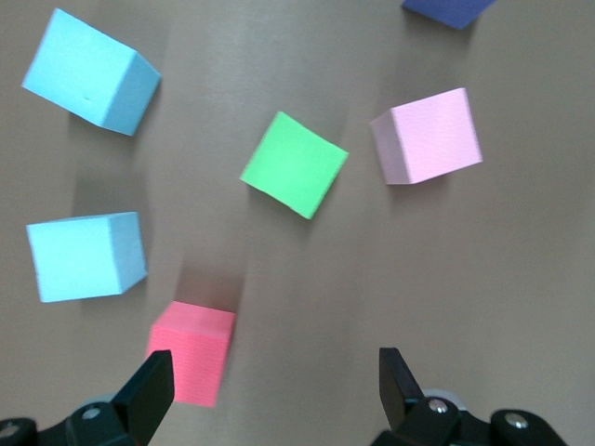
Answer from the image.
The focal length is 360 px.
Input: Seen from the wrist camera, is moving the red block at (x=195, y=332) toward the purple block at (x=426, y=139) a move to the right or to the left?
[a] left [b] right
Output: [b] right
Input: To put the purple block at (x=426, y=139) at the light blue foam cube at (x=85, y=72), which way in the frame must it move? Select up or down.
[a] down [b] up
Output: [b] up
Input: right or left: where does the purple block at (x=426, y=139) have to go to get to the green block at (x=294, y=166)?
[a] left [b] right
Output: [a] left
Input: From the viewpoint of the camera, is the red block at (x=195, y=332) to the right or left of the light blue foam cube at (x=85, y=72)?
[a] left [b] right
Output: [b] right
